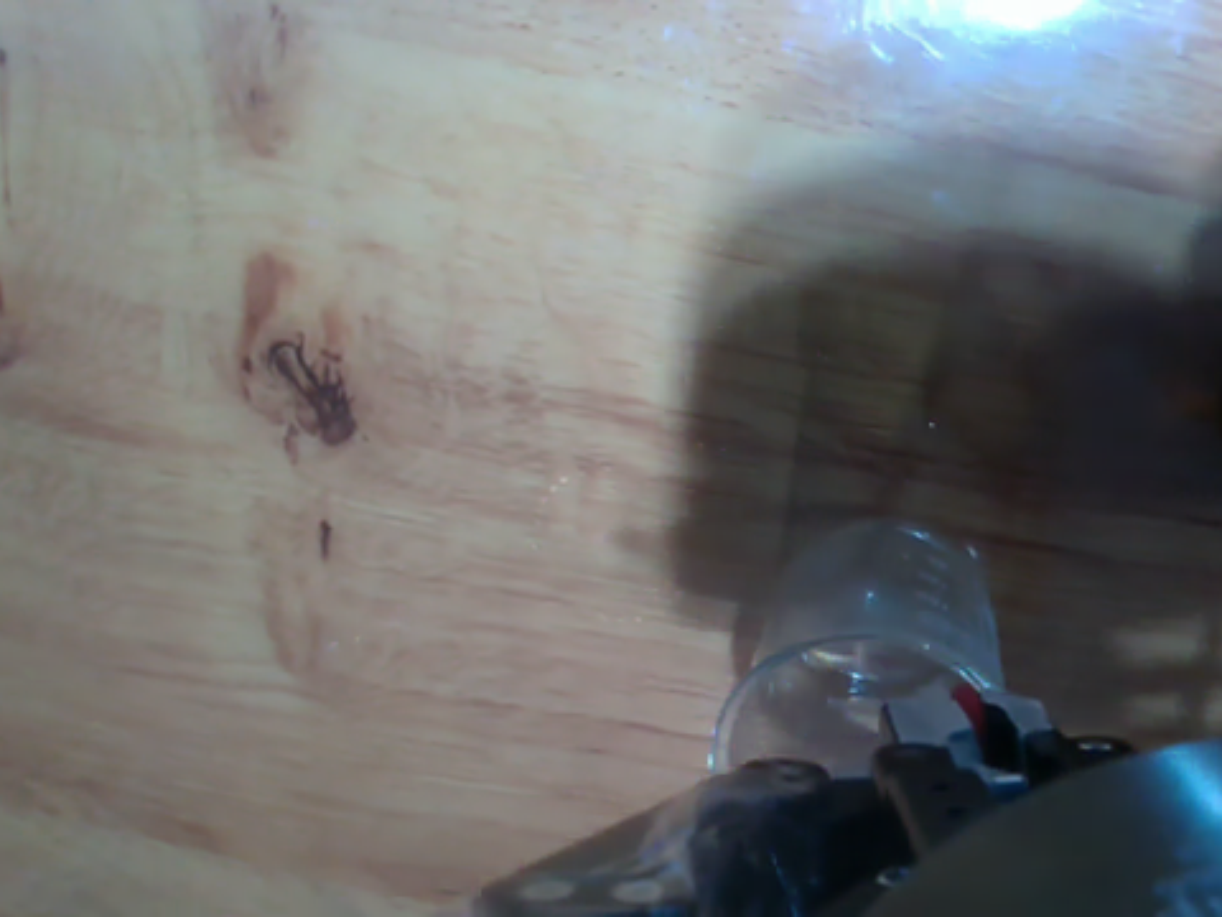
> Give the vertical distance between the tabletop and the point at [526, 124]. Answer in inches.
0.0in.
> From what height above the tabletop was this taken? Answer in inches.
12.3in.
